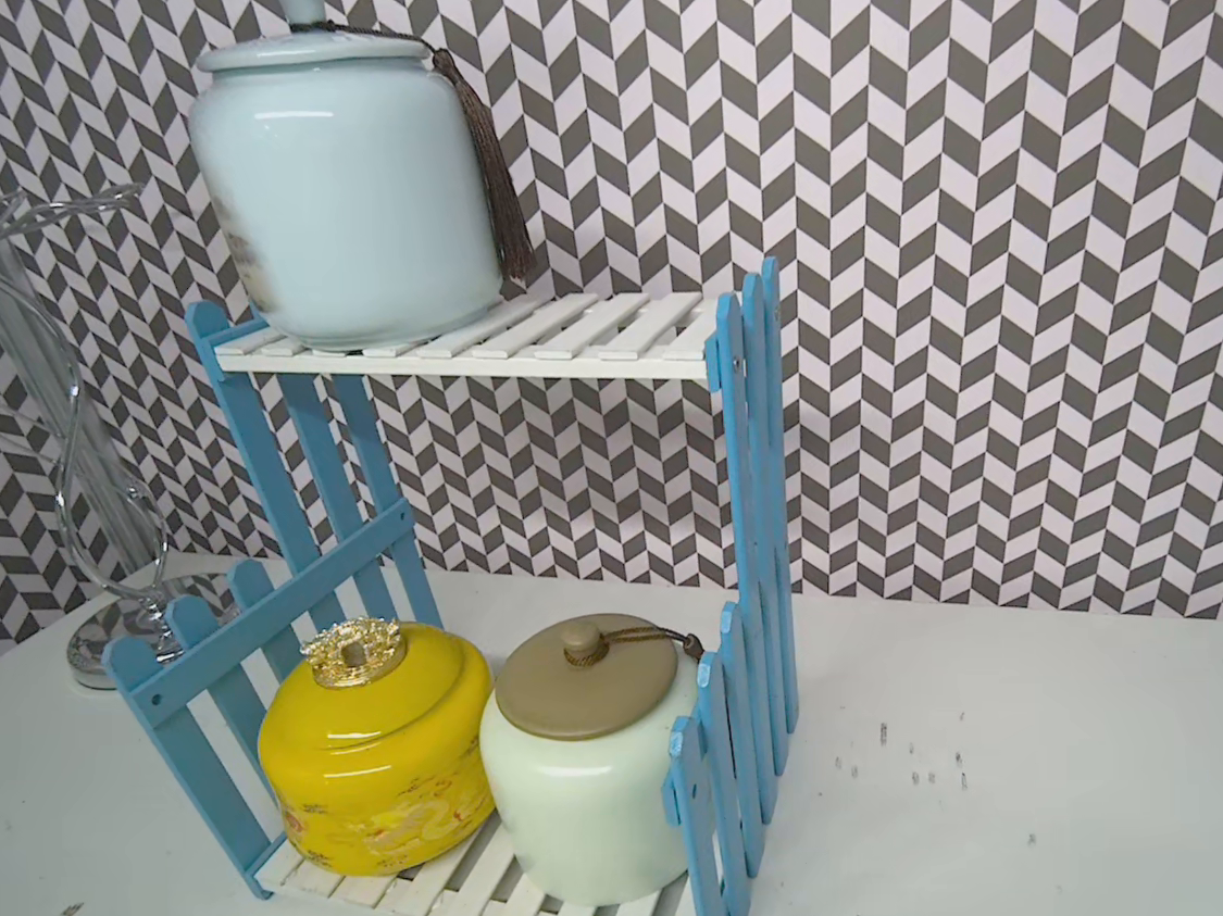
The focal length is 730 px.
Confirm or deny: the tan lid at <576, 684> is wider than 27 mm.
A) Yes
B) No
A)
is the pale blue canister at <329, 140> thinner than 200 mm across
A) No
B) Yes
B)
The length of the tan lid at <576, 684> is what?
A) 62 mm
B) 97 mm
B)
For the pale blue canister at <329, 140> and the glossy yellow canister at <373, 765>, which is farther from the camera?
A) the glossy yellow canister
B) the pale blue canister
A)
